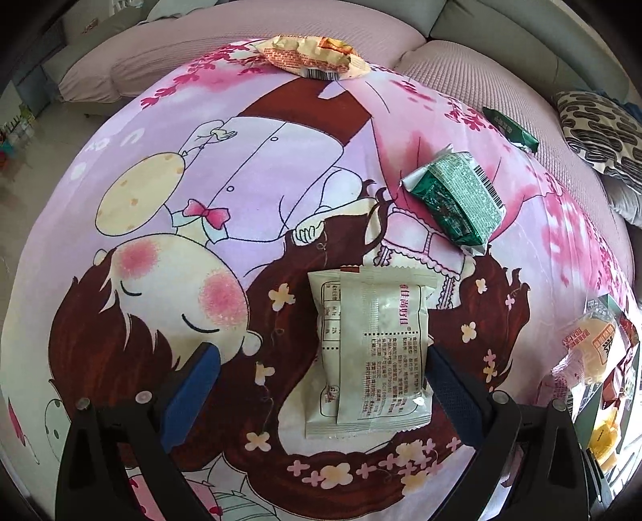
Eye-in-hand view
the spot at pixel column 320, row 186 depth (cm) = 13.1
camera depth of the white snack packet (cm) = 10.5
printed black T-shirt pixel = not visible
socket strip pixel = not visible
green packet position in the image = column 453, row 200
